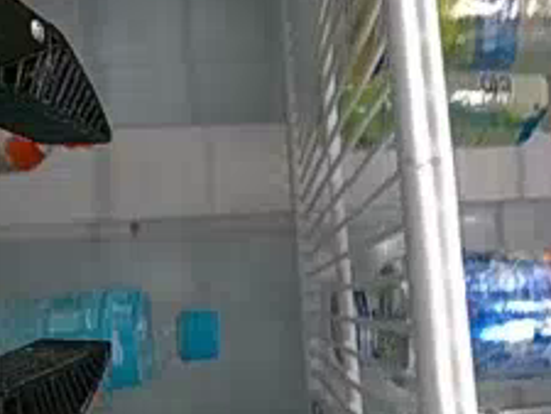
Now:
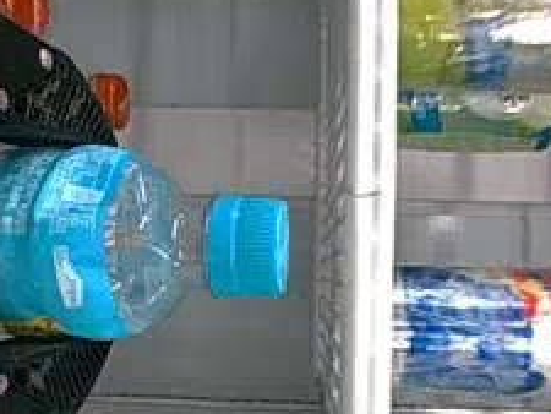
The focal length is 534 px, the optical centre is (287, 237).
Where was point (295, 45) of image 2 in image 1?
[256, 59]
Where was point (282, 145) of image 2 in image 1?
[253, 160]
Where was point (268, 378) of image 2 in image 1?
[258, 405]
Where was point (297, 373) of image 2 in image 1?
[289, 397]
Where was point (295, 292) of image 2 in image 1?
[279, 312]
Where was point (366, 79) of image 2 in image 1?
[411, 42]
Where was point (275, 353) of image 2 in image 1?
[264, 378]
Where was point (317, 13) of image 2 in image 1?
[276, 27]
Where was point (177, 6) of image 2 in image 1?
[131, 25]
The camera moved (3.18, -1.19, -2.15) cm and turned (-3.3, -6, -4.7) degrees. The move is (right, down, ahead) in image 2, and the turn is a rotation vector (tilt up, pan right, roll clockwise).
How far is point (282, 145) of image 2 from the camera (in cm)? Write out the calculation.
Same point in image 1: (253, 160)
Lens distortion: small
With the camera's turn undone = (253, 160) rotated by (3.3, 6, 4.7) degrees = (317, 128)
Parallax in x = 317 - 282 = 35 px
Pixels from centre = 317 - 287 = 30 px
Depth = (focal length × move right - pixels from centre × move ahead) / parallax = (534 × 3.18 - 30 × (-2.15)) / 35 = (1698.12 - (-64.5)) / 35 = 1762.62 / 35 = 50.4 cm
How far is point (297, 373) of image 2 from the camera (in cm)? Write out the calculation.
Same point in image 1: (289, 397)
Lens distortion: small
With the camera's turn undone = (289, 397) rotated by (3.3, 6, 4.7) degrees = (333, 367)
Parallax in x = 333 - 297 = 36 px
Pixels from centre = 333 - 287 = 46 px
Depth = (focal length × move right - pixels from centre × move ahead) / parallax = (534 × 3.18 - 46 × (-2.15)) / 36 = (1698.12 - (-98.9)) / 36 = 1797.02 / 36 = 49.9 cm
